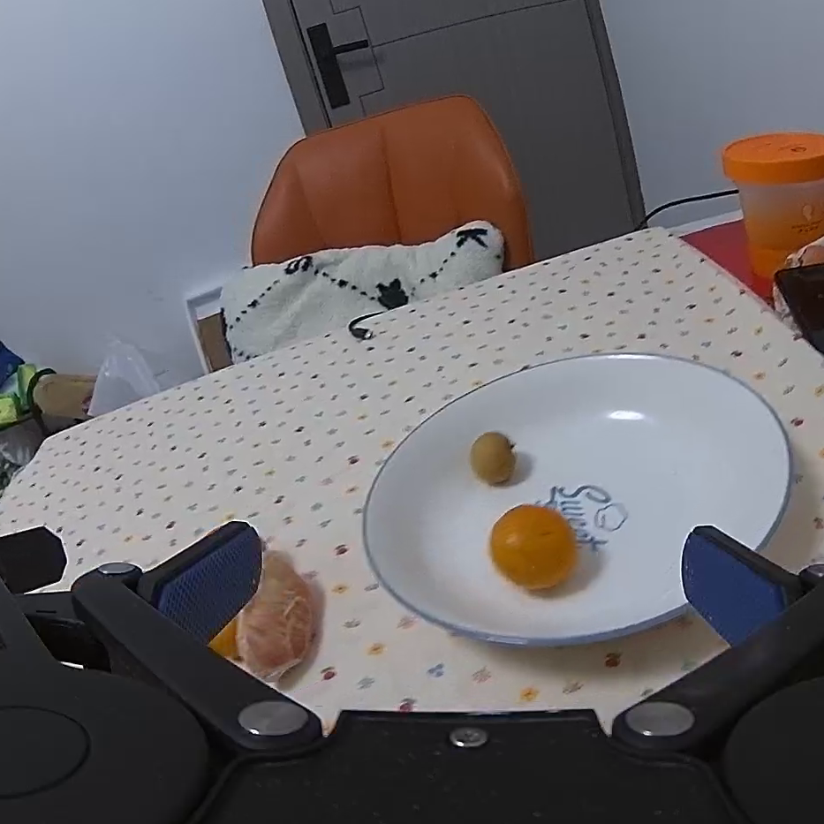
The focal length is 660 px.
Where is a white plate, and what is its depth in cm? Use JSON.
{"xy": [638, 447], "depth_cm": 35.8}
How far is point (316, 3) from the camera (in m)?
1.54
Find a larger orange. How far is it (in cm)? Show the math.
Pixel: (530, 542)
Opposite edges: (502, 515), (566, 579)
Apparent span = √((566 - 502)² + (579 - 515)²) = 91 px
True span ≈ 4.2 cm
Depth = focal length · true span / apparent span = 660 · 4.2 / 91 = 30.5 cm
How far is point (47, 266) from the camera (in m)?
1.68
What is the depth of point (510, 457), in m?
0.36
